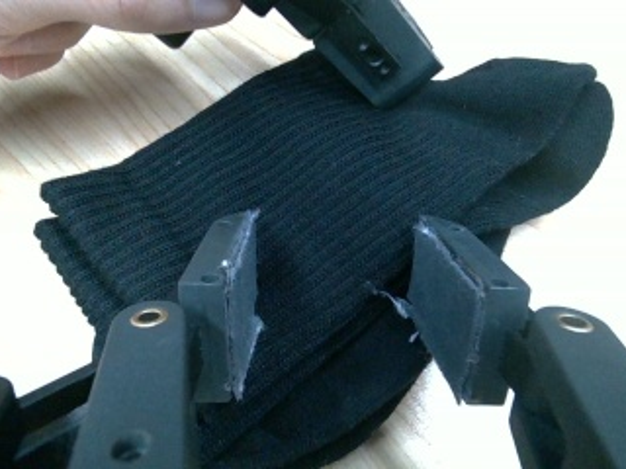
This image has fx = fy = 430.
the surface at x=423, y=278 ↔ the surface at x=607, y=176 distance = 88 millimetres.
the surface at x=493, y=104 ↔ the surface at x=409, y=401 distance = 84 millimetres.
the surface at x=402, y=425 ↔ the surface at x=380, y=53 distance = 101 millimetres.
estimated depth of the surface at x=384, y=57 = 126 millimetres.
nearest pick (the surface at x=493, y=104, the surface at x=423, y=278) = The surface at x=423, y=278.
the surface at x=607, y=176 depth (from camera) = 135 millimetres.
the surface at x=409, y=401 camera range = 95 millimetres.
the surface at x=402, y=425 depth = 99 millimetres.
